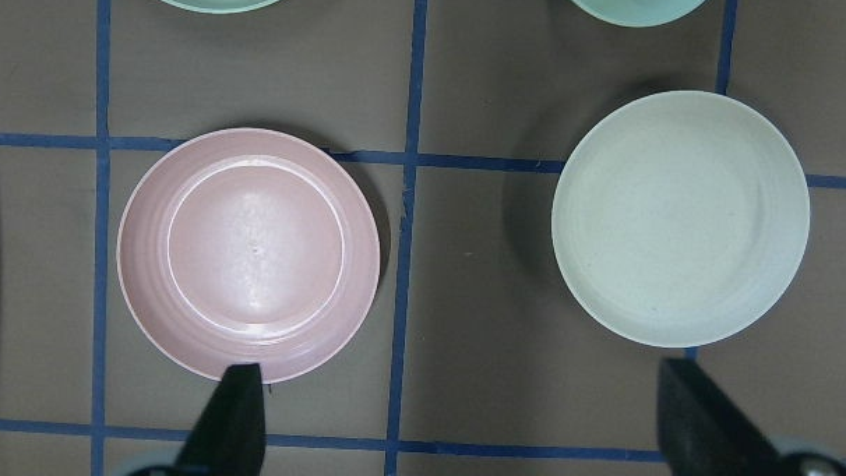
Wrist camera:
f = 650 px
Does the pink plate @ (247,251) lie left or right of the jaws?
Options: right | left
left
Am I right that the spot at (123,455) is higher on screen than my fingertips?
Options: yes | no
no
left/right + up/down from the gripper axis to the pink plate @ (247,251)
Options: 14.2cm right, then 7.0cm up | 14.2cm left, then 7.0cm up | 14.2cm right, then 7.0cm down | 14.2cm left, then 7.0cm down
14.2cm left, then 7.0cm down
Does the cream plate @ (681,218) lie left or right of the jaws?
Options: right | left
right
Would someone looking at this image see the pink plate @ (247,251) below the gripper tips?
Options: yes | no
no
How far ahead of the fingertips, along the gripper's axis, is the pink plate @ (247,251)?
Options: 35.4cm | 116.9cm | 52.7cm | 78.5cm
35.4cm
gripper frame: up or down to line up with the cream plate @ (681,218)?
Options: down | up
down
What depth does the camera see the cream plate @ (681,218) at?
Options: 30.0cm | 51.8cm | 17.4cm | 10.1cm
51.8cm
